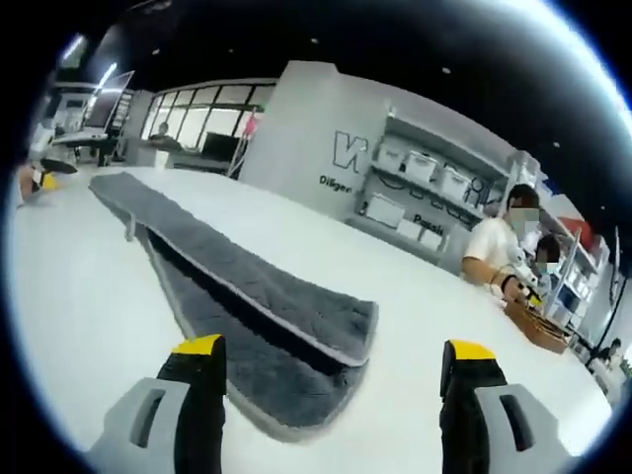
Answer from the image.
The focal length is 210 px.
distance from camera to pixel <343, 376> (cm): 15
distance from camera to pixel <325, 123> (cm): 246
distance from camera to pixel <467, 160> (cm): 184
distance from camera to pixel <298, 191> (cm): 274
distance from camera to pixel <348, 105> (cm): 234
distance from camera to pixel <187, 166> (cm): 201
